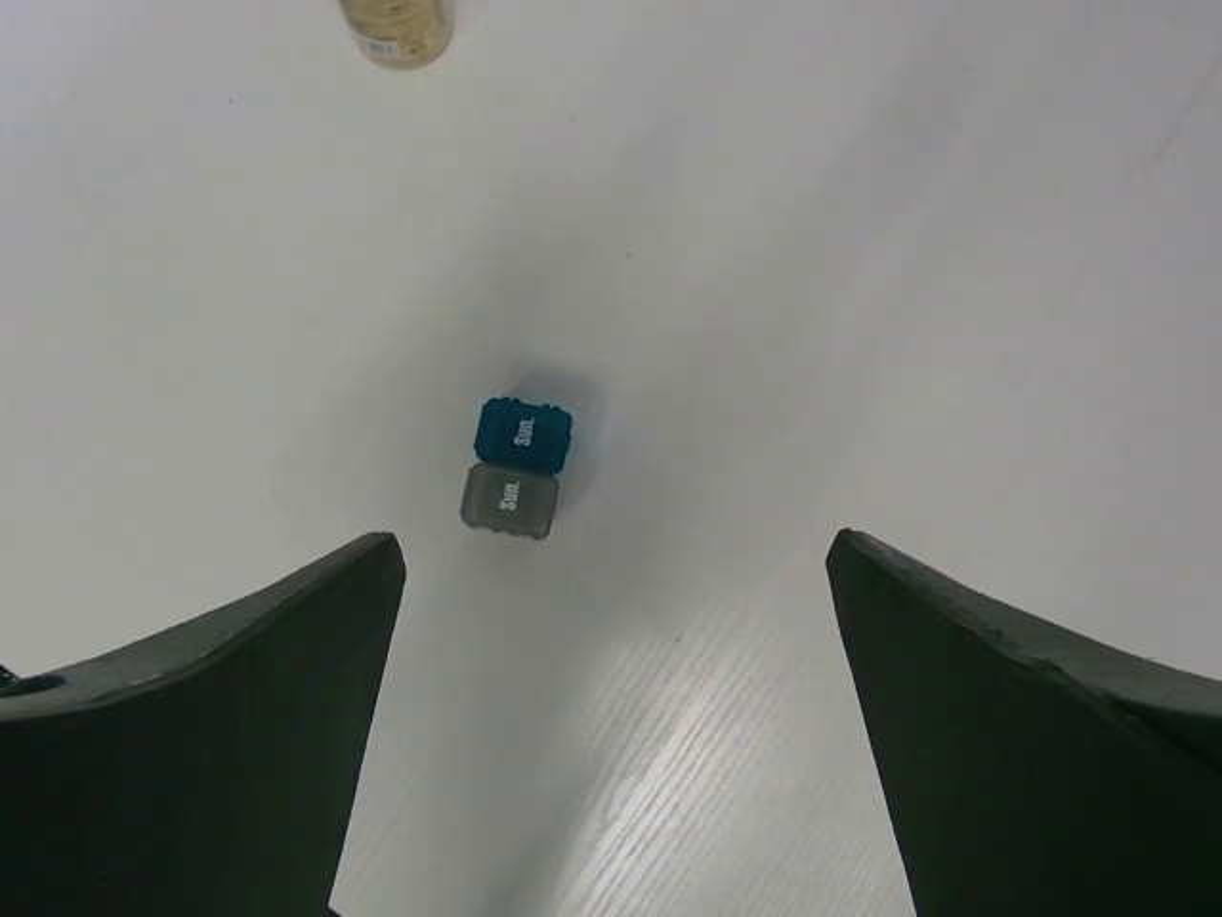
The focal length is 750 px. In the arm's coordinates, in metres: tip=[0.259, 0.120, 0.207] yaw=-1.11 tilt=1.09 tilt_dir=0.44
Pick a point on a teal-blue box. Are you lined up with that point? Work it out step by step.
Teal-blue box: pixel (527, 438)
Spot straight below the gripper: (603, 584)
Error right in the picture ≈ -0.032 m
Error up in the picture ≈ 0.061 m
Picture right, in the arm's axes = (cos(yaw), sin(yaw)) = (cos(-1.11), sin(-1.11)) = (0.445, -0.896)
Picture up, in the arm's axes = (-sin(yaw), cos(yaw)) = (0.896, 0.445)
Move = error right × picture right + error up × picture up = -0.032 × (0.445, -0.896) + 0.061 × (0.896, 0.445) = (0.040, 0.056) m
Target = tip + move = (0.259, 0.120) + (0.040, 0.056) = (0.299, 0.176) m
Length of the move = √(0.040² + 0.056²) = 0.069 m
Lined up (within 0.02 m)? 0.069 ≥ 0.02, so no
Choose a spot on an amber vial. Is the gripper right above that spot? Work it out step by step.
Amber vial: pixel (401, 33)
Spot straight below the gripper: (603, 584)
Error right in the picture ≈ -0.095 m
Error up in the picture ≈ 0.252 m
Picture right, in the arm's axes = (cos(yaw), sin(yaw)) = (cos(-1.11), sin(-1.11)) = (0.445, -0.896)
Picture up, in the arm's axes = (-sin(yaw), cos(yaw)) = (0.896, 0.445)
Move = error right × picture right + error up × picture up = -0.095 × (0.445, -0.896) + 0.252 × (0.896, 0.445) = (0.184, 0.197) m
Target = tip + move = (0.259, 0.120) + (0.184, 0.197) = (0.443, 0.317) m
Length of the move = √(0.184² + 0.197²) = 0.270 m
Lined up (within 0.02 m)? 0.270 ≥ 0.02, so no
